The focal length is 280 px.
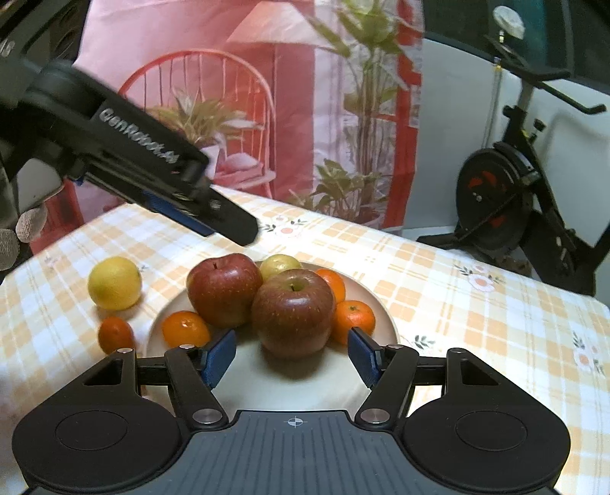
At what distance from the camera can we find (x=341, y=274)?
0.268 m

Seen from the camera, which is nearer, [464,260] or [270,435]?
[270,435]

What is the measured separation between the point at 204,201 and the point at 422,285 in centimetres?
25.5

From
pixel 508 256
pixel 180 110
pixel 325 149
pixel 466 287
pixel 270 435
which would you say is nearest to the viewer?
pixel 270 435

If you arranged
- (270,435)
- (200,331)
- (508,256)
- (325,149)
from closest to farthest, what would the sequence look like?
(270,435), (200,331), (325,149), (508,256)

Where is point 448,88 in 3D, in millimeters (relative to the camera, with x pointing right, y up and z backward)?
(755, 853, -1017)

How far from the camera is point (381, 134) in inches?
30.53

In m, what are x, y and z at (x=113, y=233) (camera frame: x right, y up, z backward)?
(-0.294, 0.053, -0.402)

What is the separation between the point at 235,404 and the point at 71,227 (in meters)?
0.694

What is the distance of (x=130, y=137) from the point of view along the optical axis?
0.261 ft

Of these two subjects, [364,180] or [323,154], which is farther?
[364,180]

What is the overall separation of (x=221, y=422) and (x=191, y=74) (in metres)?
0.693

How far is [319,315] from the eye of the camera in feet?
0.615

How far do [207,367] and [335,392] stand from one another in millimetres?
127

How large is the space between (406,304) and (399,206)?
0.781 metres

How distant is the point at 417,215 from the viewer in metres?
1.390

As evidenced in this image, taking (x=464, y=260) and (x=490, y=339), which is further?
(x=464, y=260)

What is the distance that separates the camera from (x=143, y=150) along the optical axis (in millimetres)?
85

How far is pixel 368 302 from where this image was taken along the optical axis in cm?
23.9

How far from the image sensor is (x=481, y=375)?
68mm

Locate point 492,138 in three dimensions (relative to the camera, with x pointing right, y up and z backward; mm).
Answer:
(1055, 675, -1109)

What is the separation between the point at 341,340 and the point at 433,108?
53.36 inches

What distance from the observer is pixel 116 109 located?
0.072 m
